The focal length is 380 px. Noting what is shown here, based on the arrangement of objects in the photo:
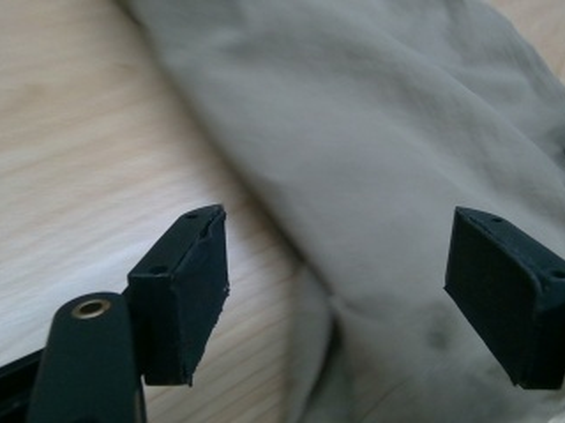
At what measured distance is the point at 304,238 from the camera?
164 millimetres

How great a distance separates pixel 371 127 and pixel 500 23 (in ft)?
0.472

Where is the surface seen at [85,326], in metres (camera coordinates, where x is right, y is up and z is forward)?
(-0.033, -0.019, 0.065)

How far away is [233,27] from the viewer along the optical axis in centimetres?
19.7

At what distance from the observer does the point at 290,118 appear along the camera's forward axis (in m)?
0.186

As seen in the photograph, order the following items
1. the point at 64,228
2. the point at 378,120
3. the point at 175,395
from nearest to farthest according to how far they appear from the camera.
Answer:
the point at 175,395
the point at 64,228
the point at 378,120

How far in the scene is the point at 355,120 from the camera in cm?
19.4

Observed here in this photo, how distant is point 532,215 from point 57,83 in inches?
9.51

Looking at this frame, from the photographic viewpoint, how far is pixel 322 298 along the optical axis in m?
0.159

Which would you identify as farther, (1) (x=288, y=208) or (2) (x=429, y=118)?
(2) (x=429, y=118)

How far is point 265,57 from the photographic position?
197 millimetres

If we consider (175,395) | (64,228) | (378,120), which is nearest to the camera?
(175,395)

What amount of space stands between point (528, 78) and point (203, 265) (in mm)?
257

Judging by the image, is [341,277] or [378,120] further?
[378,120]

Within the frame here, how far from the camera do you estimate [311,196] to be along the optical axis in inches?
6.79

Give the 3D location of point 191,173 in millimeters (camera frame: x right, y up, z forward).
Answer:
(-41, 17, 176)

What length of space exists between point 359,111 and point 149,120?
10.4cm

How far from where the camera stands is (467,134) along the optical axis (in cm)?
20.2

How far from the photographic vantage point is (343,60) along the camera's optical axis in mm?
201

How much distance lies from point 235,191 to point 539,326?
0.428 ft

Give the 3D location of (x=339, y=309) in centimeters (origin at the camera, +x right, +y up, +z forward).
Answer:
(2.3, -3.9, 15.2)

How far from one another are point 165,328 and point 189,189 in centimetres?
10.5

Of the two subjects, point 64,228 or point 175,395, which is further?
point 64,228
